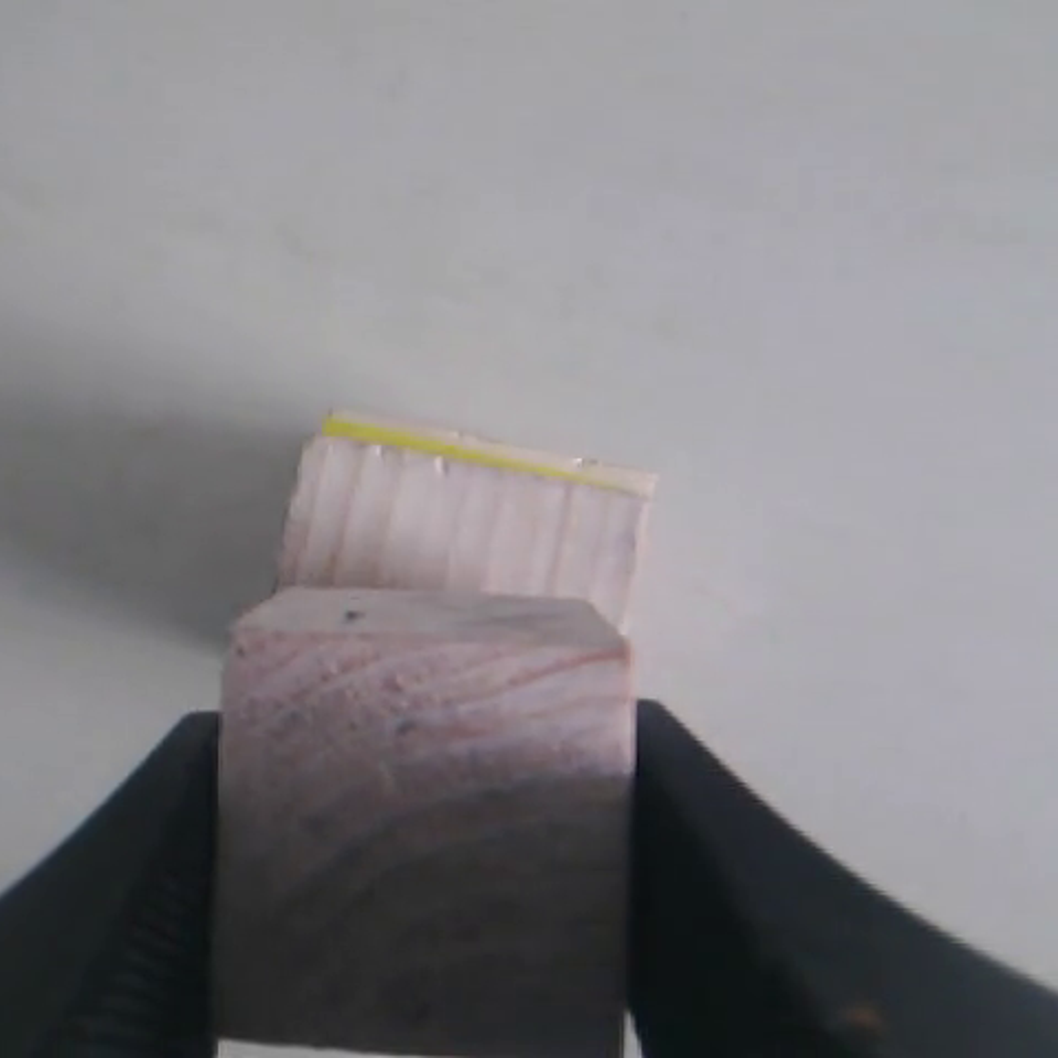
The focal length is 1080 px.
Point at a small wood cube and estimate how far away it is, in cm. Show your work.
Pixel: (426, 748)
Edge pixels: (221, 815), (627, 831)
Apparent span = √((627 - 221)² + (831 - 815)²) = 406 px
True span ≈ 3.7 cm
Depth = focal length × true span / apparent span = 1080 × 3.7 / 406 = 9.8 cm
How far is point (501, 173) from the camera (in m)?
0.349
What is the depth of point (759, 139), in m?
0.344
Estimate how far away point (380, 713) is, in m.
0.100
